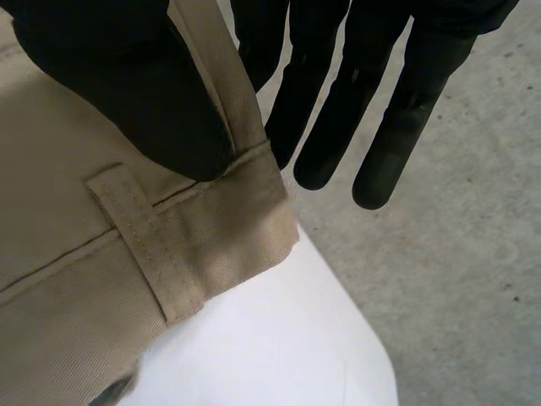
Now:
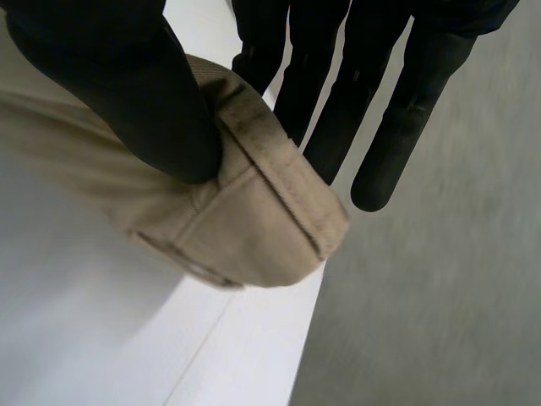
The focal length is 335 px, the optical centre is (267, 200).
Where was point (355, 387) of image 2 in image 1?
out of view
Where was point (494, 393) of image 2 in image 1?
out of view
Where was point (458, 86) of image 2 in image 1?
[503, 168]
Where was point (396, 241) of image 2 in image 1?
[471, 355]
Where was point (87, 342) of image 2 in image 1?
out of view
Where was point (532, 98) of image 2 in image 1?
out of view
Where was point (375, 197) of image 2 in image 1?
on the gripper
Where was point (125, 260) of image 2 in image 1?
out of view
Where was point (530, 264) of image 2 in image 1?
out of view
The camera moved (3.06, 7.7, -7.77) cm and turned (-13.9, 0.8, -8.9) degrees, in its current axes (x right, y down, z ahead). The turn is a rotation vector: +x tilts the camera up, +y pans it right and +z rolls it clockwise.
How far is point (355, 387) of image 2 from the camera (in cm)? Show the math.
Same point in image 1: out of view, so can't triangulate
Depth ≈ 82.6 cm
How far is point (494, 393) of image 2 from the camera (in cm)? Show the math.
Same point in image 1: out of view, so can't triangulate
Depth ≈ 70.4 cm
